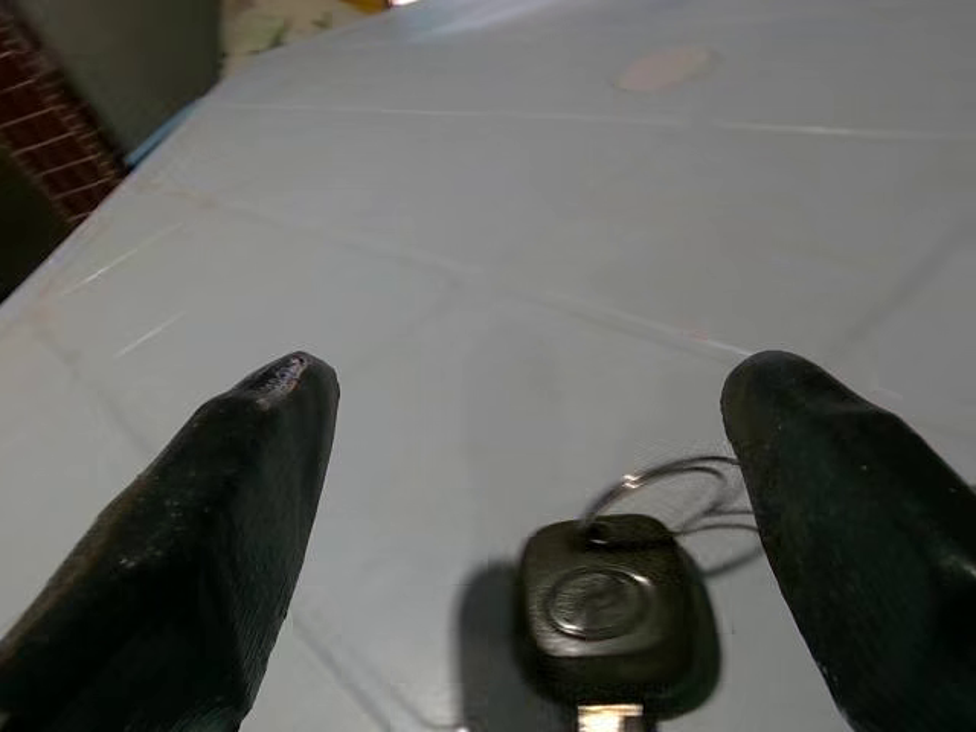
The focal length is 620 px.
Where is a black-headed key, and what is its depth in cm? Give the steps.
Position in the image: (618, 644)
Edges: (519, 637), (710, 611)
Apparent size = √((710 − 519)² + (637 − 611)²) = 193 px
True size ≈ 3.6 cm
Distance from the camera = focal length × true size / apparent size = 620 × 3.6 / 193 = 11.6 cm
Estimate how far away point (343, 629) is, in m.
0.136
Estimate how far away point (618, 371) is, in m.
0.166
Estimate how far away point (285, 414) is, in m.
0.080
